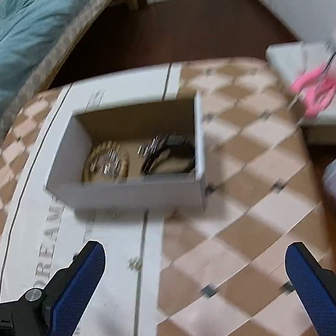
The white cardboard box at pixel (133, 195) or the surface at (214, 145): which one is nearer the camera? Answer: It looks like the white cardboard box at pixel (133, 195) is nearer.
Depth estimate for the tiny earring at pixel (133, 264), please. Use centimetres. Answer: 25.6 centimetres.
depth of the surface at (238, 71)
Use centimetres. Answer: 40.7 centimetres from the camera.
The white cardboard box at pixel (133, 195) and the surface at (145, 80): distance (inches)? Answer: That's roughly 10.7 inches.
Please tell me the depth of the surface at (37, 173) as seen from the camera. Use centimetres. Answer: Somewhere near 36.9 centimetres.
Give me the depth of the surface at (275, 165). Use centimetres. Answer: The depth is 28.5 centimetres.
